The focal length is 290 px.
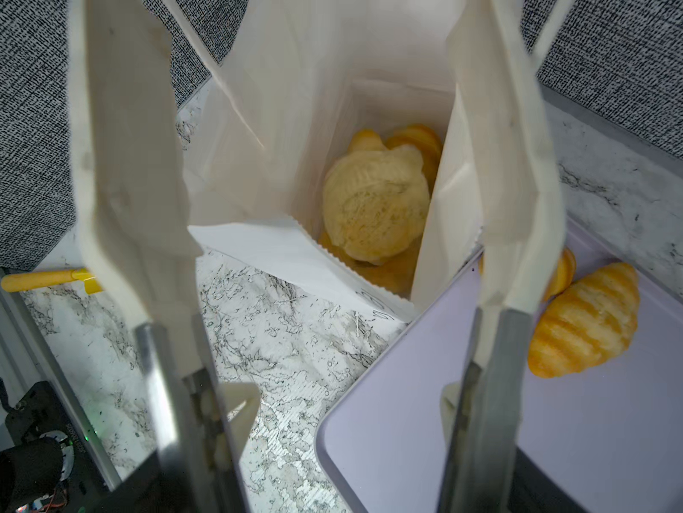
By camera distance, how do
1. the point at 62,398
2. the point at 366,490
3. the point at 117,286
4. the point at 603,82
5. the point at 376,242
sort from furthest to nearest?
1. the point at 62,398
2. the point at 603,82
3. the point at 366,490
4. the point at 376,242
5. the point at 117,286

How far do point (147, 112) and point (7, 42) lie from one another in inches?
19.85

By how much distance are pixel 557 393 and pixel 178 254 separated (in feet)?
1.226

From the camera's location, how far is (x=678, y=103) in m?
0.312

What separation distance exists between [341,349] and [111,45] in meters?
0.330

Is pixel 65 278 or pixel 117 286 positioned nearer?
pixel 117 286

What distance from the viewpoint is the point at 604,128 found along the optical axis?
35.4 cm

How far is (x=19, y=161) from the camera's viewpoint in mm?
421

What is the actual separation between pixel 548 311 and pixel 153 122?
1.176ft

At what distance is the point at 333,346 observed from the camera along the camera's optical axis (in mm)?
355

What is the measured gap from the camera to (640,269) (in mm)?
311

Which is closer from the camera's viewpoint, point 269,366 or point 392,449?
point 392,449

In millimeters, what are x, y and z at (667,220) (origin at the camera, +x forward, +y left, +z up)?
(318, -362, 38)

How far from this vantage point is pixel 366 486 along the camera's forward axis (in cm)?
31.8

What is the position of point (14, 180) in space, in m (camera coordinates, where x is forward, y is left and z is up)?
(0.429, 0.497, 0.109)

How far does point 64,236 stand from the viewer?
46.8cm

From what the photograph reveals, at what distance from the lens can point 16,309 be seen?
45.2cm
